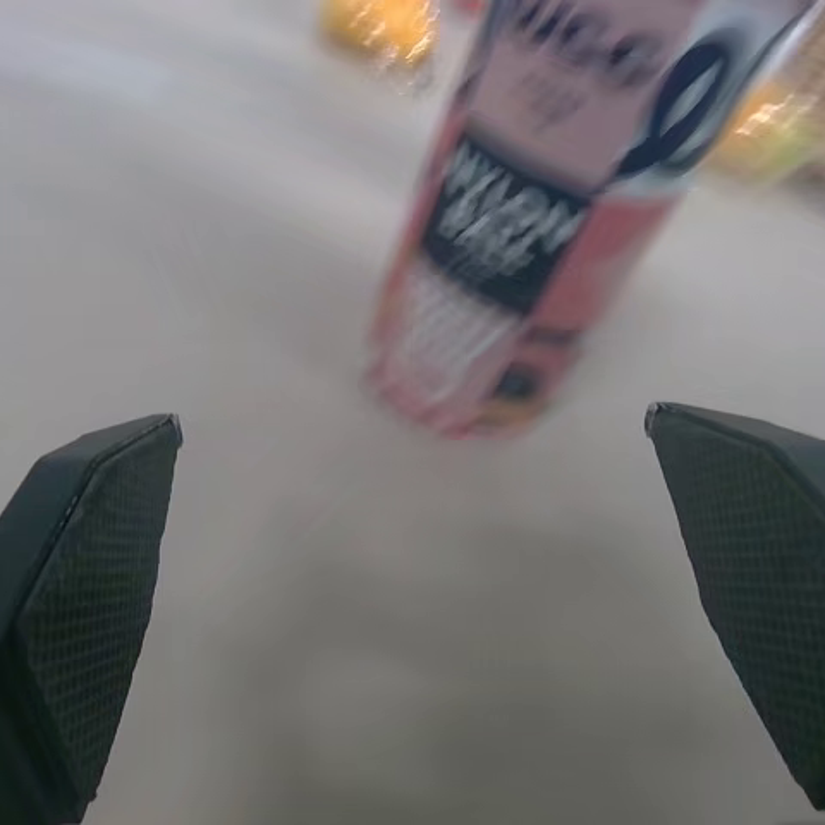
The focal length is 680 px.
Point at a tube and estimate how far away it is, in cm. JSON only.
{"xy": [543, 189], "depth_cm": 16.1}
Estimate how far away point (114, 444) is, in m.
0.081
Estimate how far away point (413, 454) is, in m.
0.191
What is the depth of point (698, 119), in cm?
14.7
